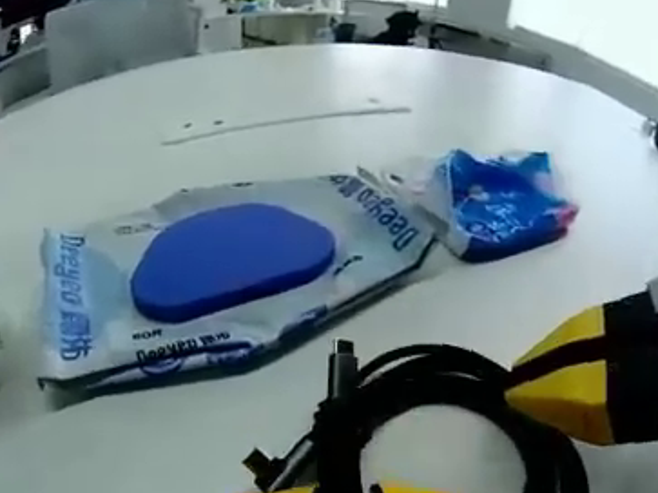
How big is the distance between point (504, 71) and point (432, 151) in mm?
848

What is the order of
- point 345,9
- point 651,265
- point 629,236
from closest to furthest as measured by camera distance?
1. point 651,265
2. point 629,236
3. point 345,9

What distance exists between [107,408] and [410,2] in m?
3.767

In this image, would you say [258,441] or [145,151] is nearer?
[258,441]

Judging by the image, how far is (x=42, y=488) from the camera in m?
0.099

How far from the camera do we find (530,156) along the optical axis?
283mm

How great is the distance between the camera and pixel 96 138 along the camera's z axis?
386 millimetres

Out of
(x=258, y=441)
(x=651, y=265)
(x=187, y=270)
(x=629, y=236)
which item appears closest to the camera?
(x=258, y=441)

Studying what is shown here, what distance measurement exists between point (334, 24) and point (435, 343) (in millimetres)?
2666

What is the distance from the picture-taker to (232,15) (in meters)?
2.641

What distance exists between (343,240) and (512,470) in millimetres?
150

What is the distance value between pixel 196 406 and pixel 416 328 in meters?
0.107

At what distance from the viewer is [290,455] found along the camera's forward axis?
11.2 centimetres

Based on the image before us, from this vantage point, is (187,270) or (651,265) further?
(651,265)

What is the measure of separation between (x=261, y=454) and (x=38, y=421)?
0.110 metres

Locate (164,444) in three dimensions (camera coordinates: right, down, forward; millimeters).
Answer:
(-65, 74, 124)

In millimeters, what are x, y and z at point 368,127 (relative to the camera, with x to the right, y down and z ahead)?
(41, -128, 396)

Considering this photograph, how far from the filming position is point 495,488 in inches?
4.55

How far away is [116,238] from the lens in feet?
0.667

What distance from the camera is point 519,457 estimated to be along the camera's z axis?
12.6 centimetres

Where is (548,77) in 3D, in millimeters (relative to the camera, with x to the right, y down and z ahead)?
(792, -676, 1168)

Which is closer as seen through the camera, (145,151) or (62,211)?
(62,211)

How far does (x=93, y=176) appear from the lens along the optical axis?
0.303m
